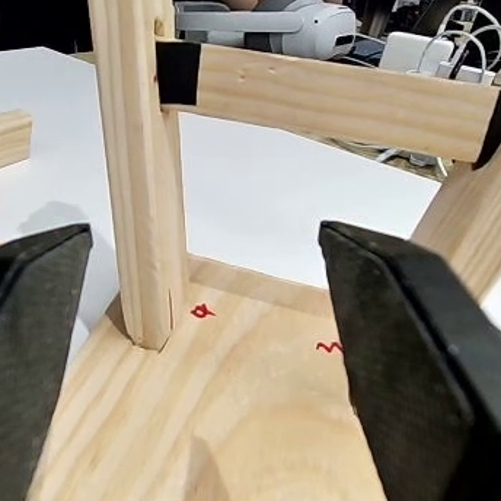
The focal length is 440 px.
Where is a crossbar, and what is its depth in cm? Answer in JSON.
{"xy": [337, 99], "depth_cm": 14.5}
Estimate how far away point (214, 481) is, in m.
0.139
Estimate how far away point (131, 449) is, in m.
0.144
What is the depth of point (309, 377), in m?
0.174
